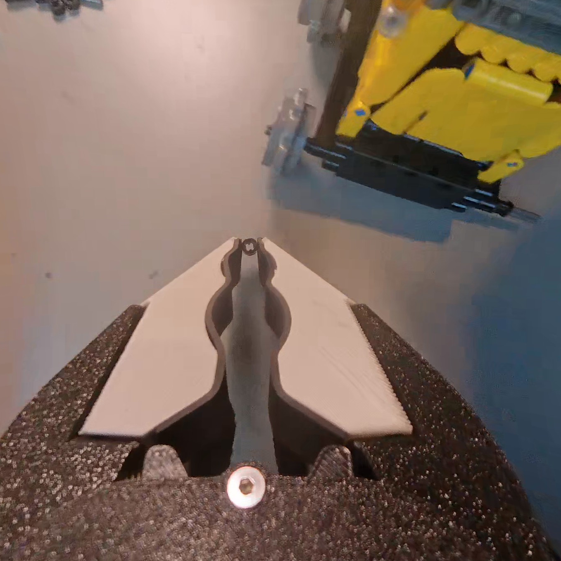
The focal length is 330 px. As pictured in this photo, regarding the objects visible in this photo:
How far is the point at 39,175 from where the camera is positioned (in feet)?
0.52

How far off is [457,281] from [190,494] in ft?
0.52

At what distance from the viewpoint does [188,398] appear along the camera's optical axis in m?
0.07

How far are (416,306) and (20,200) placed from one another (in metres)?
0.20

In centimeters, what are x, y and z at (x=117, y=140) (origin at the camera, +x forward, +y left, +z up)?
(16.6, 8.5, 7.3)

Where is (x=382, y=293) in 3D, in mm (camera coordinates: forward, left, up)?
(165, -48, -6)

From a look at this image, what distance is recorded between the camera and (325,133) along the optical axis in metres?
0.15

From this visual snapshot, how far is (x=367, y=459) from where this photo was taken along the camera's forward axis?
0.203 feet

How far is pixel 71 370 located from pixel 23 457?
2.0 cm

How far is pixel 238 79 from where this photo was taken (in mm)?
177

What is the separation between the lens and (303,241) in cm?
16.6

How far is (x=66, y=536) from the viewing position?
1.77 inches

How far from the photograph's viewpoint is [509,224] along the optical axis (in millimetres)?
175

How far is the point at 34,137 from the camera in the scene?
0.532 ft

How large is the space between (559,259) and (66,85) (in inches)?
10.54

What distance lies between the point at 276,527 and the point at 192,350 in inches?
1.67

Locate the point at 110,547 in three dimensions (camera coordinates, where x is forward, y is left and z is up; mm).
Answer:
(44, 23, -36)
